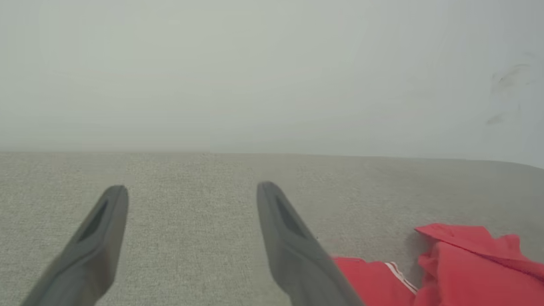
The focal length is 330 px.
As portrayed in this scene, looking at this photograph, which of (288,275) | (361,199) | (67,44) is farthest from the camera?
(67,44)

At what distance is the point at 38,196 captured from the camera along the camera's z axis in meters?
0.308

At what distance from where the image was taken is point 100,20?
1.674 feet

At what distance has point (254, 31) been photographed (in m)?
0.593

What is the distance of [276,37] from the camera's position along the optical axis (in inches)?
23.99

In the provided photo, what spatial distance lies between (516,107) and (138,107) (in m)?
0.828

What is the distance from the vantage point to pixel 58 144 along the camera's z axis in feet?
1.883

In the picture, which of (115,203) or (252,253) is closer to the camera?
(115,203)

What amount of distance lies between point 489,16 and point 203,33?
0.555 metres

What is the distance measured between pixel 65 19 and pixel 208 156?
0.339m

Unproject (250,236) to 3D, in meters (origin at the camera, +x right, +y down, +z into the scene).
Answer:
(-0.021, 0.080, 0.312)

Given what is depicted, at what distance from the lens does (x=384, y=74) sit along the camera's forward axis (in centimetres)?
70.3

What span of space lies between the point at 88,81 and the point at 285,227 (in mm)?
583

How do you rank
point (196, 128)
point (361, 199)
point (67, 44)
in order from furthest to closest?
point (196, 128), point (67, 44), point (361, 199)

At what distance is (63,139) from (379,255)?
0.573 metres

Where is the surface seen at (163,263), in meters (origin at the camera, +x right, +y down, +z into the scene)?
(-0.092, 0.093, 0.261)

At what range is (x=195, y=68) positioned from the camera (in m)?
0.589

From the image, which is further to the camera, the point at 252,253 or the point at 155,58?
the point at 155,58

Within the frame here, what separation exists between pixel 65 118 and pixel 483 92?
2.840 ft

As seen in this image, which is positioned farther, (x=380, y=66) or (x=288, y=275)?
(x=380, y=66)

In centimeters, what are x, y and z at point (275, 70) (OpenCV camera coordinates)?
(0.2, -15.5, 63.3)

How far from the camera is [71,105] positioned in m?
0.551

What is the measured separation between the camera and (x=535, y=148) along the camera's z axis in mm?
907
